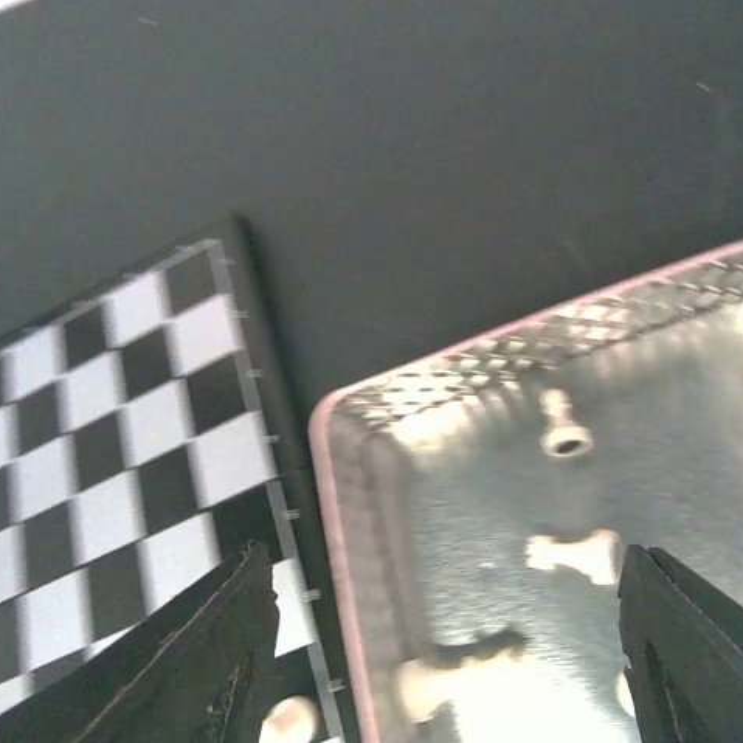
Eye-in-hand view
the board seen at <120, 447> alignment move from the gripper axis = 5.7 in to the left and 3.0 in down.
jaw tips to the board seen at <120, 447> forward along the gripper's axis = 6.1 in.
